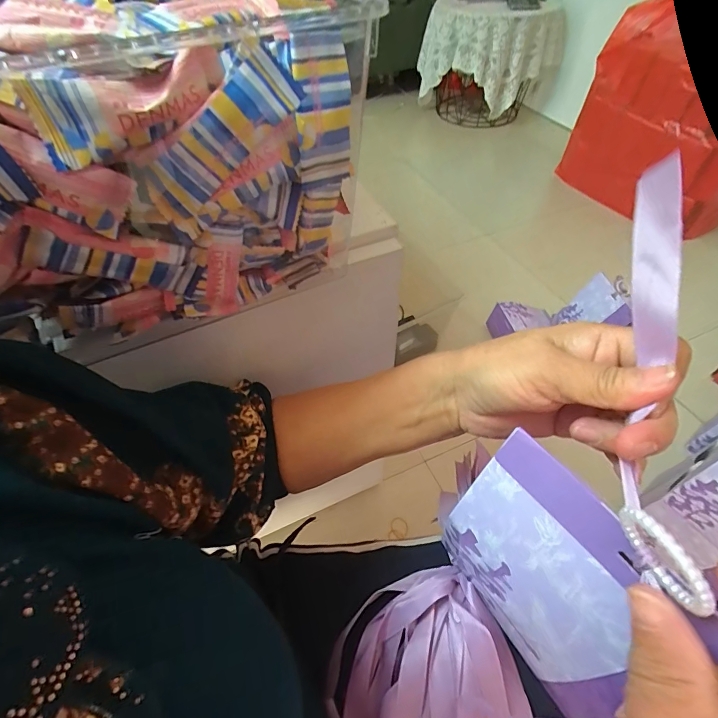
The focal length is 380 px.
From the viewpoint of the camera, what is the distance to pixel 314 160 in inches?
6.84

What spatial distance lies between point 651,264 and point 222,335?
0.261 metres

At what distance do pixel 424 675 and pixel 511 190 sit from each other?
1.300 m

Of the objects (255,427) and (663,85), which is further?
(663,85)

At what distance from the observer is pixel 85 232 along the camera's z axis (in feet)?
0.517

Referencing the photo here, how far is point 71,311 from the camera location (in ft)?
0.610

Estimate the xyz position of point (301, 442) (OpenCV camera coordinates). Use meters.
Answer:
(-0.043, 0.062, 0.284)

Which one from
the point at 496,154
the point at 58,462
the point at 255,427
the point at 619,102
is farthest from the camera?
the point at 496,154

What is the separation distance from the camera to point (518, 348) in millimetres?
193

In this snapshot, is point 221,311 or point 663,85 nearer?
point 221,311

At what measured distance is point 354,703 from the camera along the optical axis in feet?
0.947

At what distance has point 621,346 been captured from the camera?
0.183 m

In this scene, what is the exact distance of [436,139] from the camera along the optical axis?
53.31 inches

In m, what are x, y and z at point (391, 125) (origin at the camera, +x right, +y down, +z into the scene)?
(0.119, -0.849, 1.387)

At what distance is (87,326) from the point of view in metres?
0.200

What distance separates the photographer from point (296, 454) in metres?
0.286

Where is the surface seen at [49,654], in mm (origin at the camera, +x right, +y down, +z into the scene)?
(-95, 91, 117)

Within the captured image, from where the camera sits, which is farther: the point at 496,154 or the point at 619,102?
the point at 496,154

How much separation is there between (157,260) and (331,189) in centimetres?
9.2

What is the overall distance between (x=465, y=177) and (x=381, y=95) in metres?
0.450

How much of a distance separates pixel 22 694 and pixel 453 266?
3.845 feet

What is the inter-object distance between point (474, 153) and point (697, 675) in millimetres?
1435

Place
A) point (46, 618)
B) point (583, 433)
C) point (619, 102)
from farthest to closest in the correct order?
1. point (619, 102)
2. point (583, 433)
3. point (46, 618)
